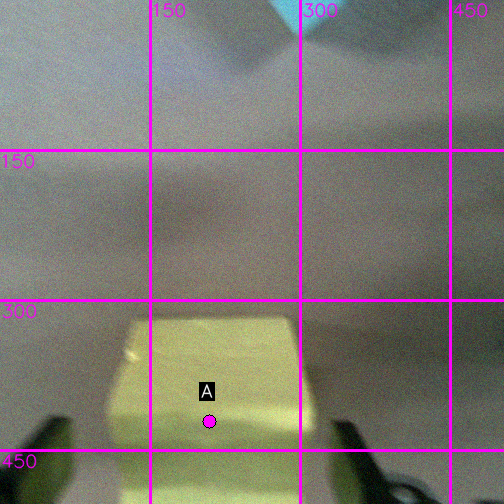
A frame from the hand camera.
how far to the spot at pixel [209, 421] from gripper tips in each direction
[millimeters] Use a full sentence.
From the current fingertip position, the spot at pixel [209, 421] is reached by moving 5 millimeters to the right, 25 millimeters up and 38 millimeters back.
